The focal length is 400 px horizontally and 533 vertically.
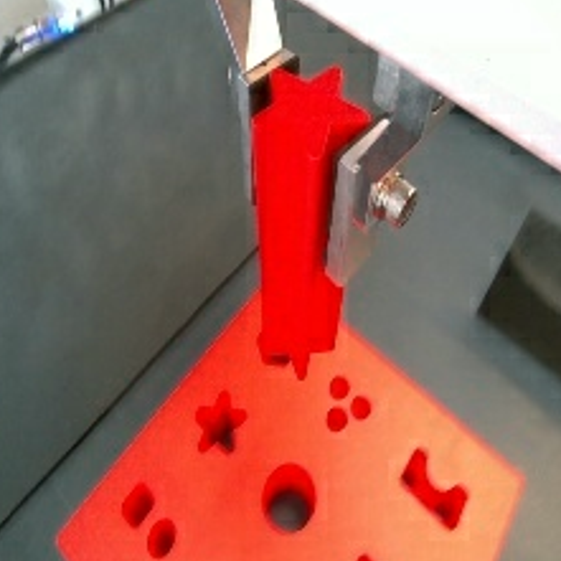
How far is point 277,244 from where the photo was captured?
14.6cm

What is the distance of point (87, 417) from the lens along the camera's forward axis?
1.118 ft

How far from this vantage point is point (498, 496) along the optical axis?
27.1cm

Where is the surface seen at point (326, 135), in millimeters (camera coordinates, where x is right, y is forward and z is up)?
(13, 116, 31)

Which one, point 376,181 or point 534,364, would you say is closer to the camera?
point 376,181

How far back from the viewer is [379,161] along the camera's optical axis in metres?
0.11

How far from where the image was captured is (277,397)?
0.31m

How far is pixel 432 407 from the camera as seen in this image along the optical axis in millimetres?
302

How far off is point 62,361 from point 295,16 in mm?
369

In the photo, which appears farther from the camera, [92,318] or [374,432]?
[92,318]

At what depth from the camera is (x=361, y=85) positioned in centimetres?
52.1

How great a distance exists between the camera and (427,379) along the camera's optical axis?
368mm

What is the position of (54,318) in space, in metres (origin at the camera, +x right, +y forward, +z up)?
(-0.189, 0.328, -0.024)

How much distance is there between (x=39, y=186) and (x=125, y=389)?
14.9 centimetres

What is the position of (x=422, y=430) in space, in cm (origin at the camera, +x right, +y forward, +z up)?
(10.6, 29.3, -8.4)

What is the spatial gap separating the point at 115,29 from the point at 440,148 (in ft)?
1.30

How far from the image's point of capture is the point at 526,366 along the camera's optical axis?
1.225 feet

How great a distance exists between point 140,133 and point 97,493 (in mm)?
235

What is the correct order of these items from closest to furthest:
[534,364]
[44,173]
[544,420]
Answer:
[44,173]
[544,420]
[534,364]

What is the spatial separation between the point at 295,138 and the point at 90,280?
0.28m

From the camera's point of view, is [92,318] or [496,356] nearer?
[92,318]

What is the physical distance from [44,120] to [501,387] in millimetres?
435

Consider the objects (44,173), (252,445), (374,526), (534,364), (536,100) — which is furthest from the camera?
(534,364)
